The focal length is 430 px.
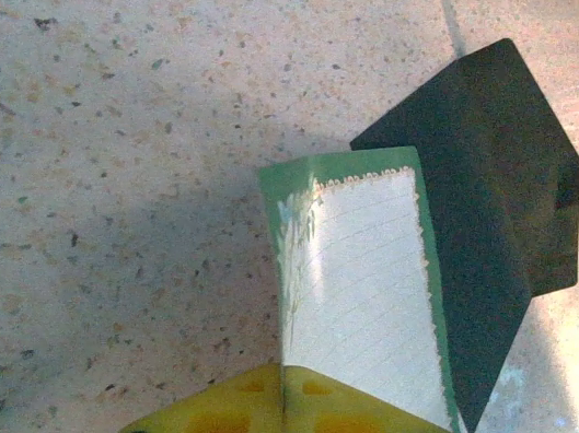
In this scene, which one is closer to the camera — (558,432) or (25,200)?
(25,200)

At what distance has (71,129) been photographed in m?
0.104

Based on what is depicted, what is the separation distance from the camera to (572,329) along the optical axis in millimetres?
366

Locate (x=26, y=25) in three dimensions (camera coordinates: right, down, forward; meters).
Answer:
(-0.062, -0.045, 0.100)

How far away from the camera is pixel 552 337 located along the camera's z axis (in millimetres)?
330

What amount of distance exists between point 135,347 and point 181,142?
2.31 inches

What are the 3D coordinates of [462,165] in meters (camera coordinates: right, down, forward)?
(0.099, -0.029, 0.247)

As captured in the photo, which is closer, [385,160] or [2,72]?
[2,72]

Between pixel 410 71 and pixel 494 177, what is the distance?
0.099 m

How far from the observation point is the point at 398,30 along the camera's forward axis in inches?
8.47

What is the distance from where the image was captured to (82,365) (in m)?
0.100

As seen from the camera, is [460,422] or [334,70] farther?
[460,422]

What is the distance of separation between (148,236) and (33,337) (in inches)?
1.44

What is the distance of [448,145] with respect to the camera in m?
0.237

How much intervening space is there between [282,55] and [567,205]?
22.1cm

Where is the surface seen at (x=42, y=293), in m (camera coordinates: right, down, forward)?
(-0.057, 0.018, 0.095)

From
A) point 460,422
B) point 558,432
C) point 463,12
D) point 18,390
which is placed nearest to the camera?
point 18,390

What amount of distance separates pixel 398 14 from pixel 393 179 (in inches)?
3.44

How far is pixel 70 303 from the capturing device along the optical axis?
0.326 ft

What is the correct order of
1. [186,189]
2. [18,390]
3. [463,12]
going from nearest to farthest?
[18,390] → [186,189] → [463,12]

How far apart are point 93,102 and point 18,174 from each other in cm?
2.7

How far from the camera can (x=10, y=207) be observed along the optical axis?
0.093 metres

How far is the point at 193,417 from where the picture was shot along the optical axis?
0.224 feet
